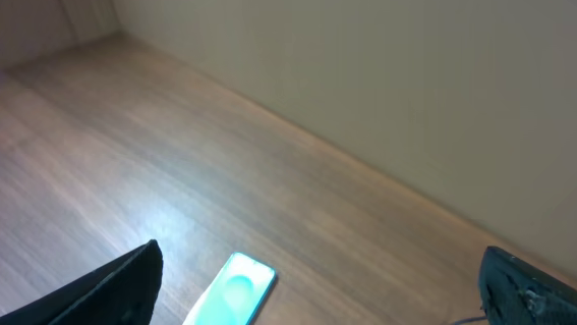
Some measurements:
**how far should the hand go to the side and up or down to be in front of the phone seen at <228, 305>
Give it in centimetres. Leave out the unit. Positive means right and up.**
-12.1, -29.5

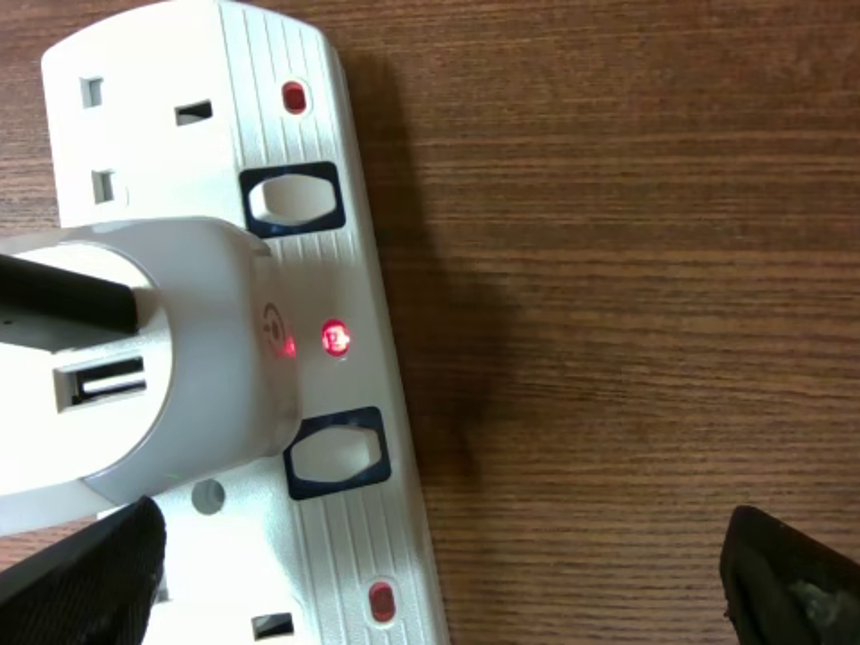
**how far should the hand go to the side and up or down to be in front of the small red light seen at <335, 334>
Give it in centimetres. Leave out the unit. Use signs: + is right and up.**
-2.2, +1.9

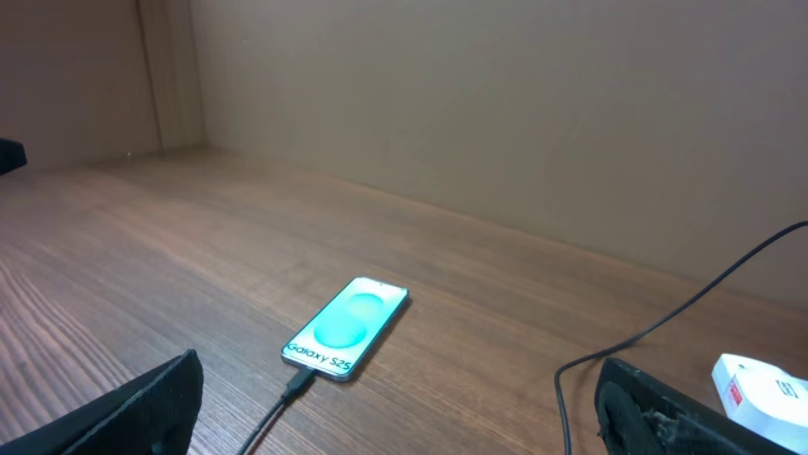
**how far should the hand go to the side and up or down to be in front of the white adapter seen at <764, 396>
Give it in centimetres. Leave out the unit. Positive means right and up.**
+27.9, -17.7

